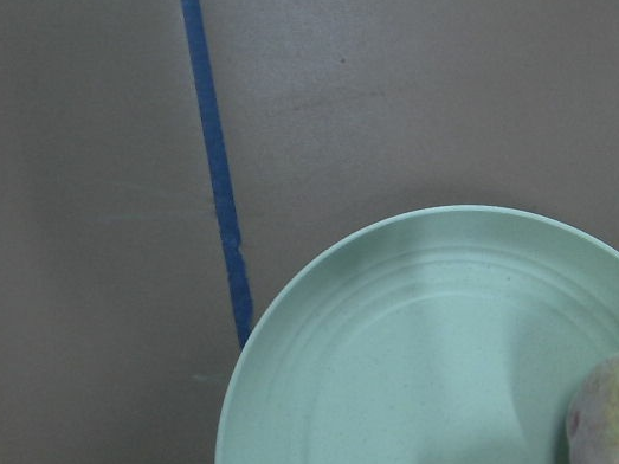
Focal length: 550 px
Estimate the distance that separates the spot at pixel column 89, row 361 and the spot at pixel column 244, row 88. Use mm. 160 mm
Estimate the distance that separates the spot at pixel column 379, row 252 and the spot at pixel column 563, row 122. Use mm. 128 mm
Estimate the distance that separates the spot at pixel column 407, row 350 and the spot at pixel column 397, row 424. Use mm. 34 mm
What depth would a depth sensor at the camera report for the spot at pixel column 89, row 361? Use mm. 269 mm
